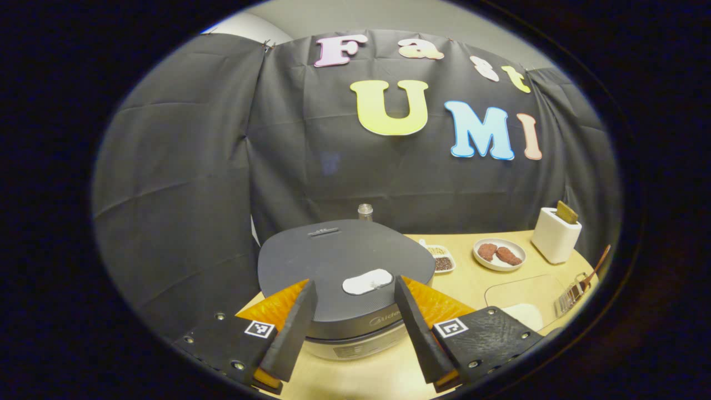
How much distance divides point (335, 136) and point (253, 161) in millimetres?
449

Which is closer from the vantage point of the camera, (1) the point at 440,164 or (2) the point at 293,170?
(1) the point at 440,164

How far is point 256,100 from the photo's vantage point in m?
0.715

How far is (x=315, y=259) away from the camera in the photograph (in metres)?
0.217

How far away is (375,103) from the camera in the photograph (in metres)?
0.650

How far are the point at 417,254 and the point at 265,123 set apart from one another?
2.975 ft

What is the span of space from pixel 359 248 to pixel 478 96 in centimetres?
94.1

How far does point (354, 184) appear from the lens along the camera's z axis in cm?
73.8

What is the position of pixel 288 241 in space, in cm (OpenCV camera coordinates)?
(-10.7, 7.5, 26.4)

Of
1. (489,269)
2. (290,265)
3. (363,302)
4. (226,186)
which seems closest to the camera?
(363,302)

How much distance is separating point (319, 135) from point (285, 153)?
0.610ft

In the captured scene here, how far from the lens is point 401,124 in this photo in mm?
645

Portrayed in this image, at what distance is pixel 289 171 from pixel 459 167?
0.761 meters

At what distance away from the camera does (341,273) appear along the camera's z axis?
18.8cm

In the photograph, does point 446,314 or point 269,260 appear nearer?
point 446,314

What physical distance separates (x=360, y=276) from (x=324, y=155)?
2.117 ft

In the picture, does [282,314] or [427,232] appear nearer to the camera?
[282,314]

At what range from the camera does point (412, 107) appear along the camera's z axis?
2.060 ft

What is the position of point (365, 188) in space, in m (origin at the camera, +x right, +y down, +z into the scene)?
(0.044, -0.060, 0.738)

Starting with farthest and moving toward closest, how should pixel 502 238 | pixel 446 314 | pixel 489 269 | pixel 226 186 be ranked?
pixel 226 186 > pixel 502 238 > pixel 489 269 > pixel 446 314

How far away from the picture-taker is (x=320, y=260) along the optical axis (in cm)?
21.5

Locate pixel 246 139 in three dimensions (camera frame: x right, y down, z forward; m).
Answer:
(-0.574, -0.366, 0.758)

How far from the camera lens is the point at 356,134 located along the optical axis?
2.256ft
